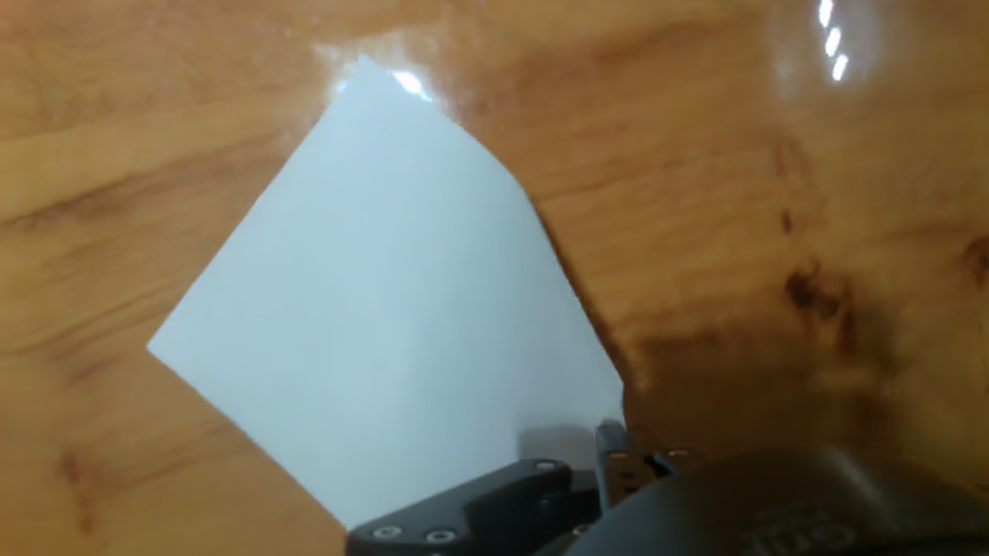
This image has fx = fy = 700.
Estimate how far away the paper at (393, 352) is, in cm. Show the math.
True size ~ 20.7 cm
Endpoints: (287, 471), (529, 203)
Size in pixels = sqrt((529 - 287)**2 + (471 - 203)**2) = 361 px
Distance from the camera = focal length * true size / size in pixels = 700 * 20.7 / 361 = 40.1 cm
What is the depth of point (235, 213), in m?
0.399
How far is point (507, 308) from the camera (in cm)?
38.5
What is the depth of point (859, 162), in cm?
40.3
